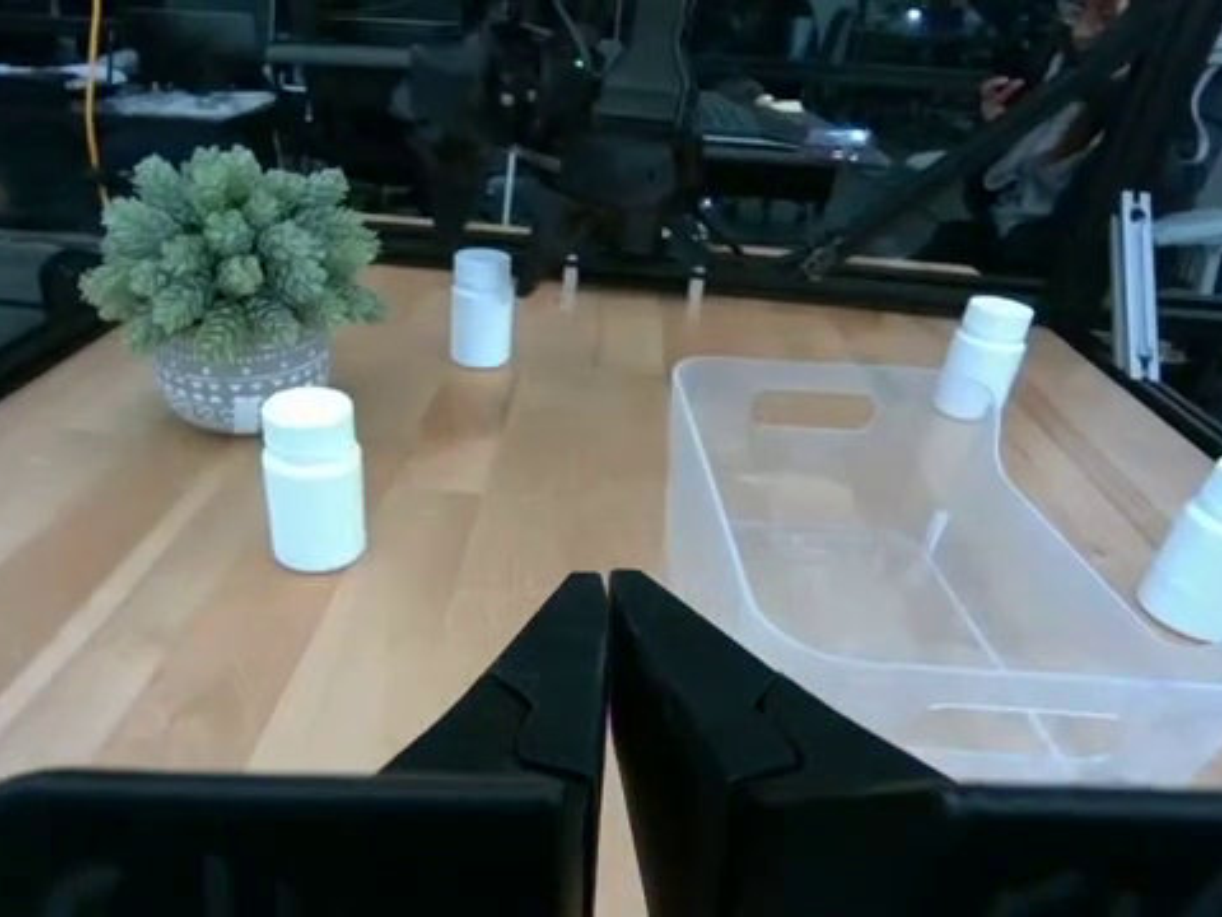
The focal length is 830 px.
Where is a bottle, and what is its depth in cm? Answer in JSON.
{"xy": [309, 434], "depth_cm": 33.1}
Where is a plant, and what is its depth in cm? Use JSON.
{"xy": [240, 245], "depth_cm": 39.6}
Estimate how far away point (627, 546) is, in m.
0.391
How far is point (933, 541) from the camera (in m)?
0.399
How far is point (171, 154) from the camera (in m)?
2.075
